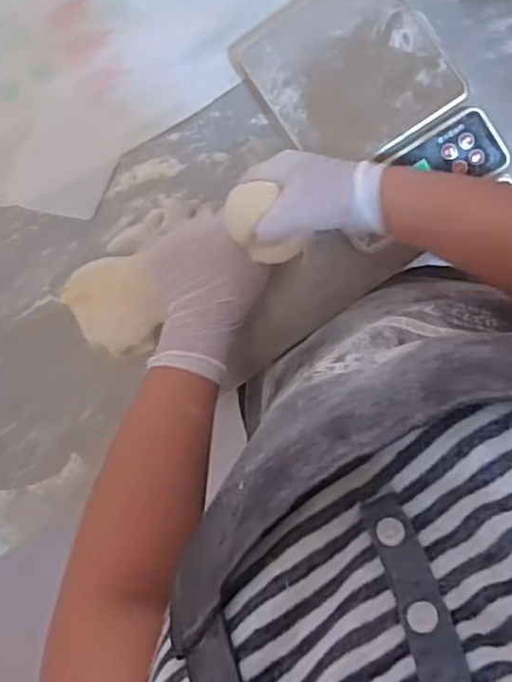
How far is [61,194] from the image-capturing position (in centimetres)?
60.4

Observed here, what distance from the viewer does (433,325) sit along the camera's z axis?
1.343 feet

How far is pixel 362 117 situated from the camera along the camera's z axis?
0.52 metres

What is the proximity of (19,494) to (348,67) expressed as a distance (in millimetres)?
512

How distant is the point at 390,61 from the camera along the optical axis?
502 mm

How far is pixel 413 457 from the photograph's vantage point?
271mm

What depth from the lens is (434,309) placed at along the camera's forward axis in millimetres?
429

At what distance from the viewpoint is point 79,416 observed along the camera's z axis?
2.124ft

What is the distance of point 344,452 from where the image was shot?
0.27 metres

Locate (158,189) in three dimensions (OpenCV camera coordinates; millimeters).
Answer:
(-94, -149, 597)

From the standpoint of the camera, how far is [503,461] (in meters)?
0.24

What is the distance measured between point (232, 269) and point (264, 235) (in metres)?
0.04

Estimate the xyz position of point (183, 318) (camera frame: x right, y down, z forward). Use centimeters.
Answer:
(-5.7, -2.3, 50.5)

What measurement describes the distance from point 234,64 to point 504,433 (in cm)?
43.5

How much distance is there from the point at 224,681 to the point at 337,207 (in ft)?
0.97

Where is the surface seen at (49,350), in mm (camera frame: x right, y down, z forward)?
(-202, 2, 642)
